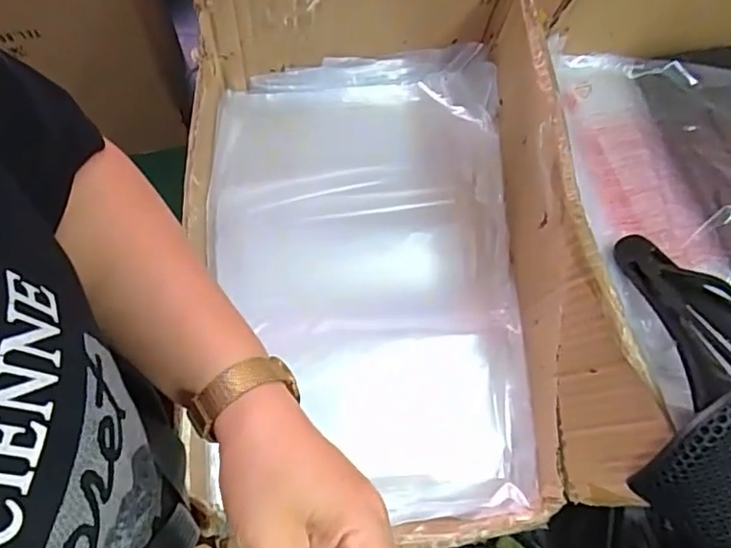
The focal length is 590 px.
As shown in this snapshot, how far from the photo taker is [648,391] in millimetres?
403

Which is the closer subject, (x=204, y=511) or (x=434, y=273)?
(x=204, y=511)

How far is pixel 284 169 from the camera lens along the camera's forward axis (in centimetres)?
57.5

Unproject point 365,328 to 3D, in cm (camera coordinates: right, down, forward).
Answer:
(-0.1, 5.0, 54.7)

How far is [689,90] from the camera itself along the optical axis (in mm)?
614

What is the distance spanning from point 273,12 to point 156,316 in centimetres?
32.2

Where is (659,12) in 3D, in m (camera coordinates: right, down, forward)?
(0.286, -0.256, 0.589)

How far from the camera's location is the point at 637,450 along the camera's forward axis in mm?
418

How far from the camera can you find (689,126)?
593mm

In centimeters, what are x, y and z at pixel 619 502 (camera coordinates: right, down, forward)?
(18.3, 16.4, 44.2)

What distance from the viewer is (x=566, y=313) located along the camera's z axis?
444 millimetres

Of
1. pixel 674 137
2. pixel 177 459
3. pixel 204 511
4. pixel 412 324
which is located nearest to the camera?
pixel 177 459

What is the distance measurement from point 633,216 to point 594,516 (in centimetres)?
27.6

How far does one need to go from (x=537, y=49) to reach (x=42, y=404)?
410 mm

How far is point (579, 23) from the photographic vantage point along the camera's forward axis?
1.955 feet

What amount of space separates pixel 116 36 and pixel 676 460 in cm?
123.5

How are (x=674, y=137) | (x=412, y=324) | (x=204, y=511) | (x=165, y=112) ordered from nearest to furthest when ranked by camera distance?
(x=204, y=511) → (x=412, y=324) → (x=674, y=137) → (x=165, y=112)

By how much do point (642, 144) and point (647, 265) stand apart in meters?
0.14

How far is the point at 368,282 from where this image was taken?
54.1 centimetres

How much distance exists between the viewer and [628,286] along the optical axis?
0.55 meters

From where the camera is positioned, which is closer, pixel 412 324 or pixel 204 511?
pixel 204 511

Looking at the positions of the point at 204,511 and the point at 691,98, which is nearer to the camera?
the point at 204,511

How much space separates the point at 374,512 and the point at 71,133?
0.24m
